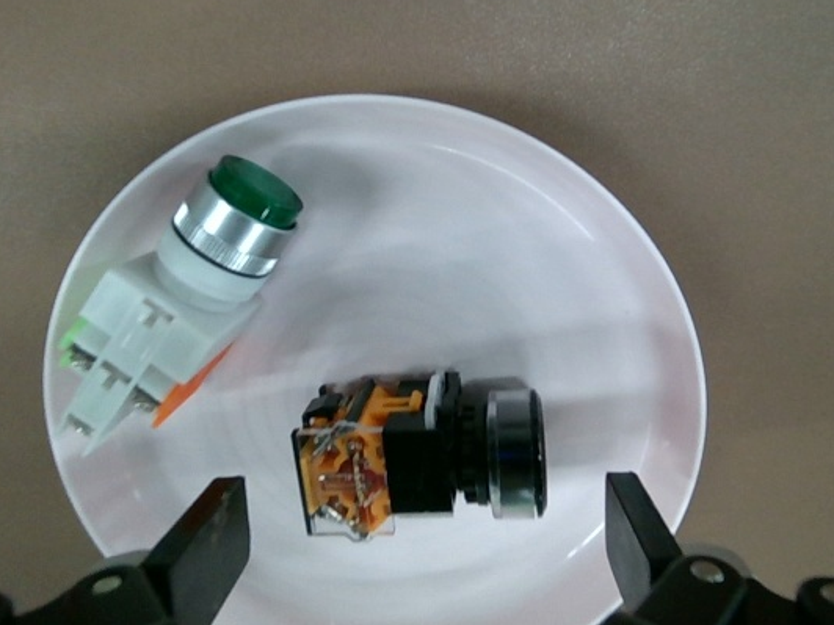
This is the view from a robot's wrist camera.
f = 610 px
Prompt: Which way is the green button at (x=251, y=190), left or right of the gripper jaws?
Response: left

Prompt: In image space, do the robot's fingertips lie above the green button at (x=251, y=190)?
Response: no

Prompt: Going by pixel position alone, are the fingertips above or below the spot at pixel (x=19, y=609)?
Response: above

